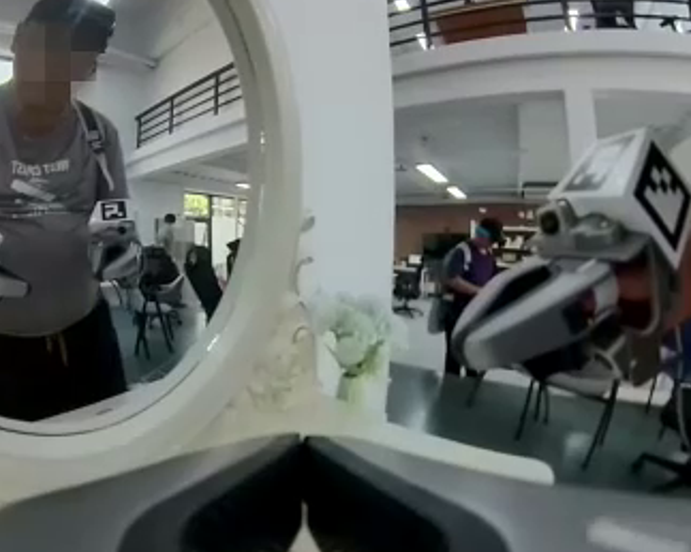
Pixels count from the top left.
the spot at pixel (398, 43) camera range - 2.94m
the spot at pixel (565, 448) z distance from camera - 1.72m
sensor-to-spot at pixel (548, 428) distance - 1.93m
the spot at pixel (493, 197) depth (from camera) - 5.34m
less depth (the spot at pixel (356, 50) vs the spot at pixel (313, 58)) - The spot at pixel (313, 58)
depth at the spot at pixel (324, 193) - 0.56m
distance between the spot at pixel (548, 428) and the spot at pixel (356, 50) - 2.41m
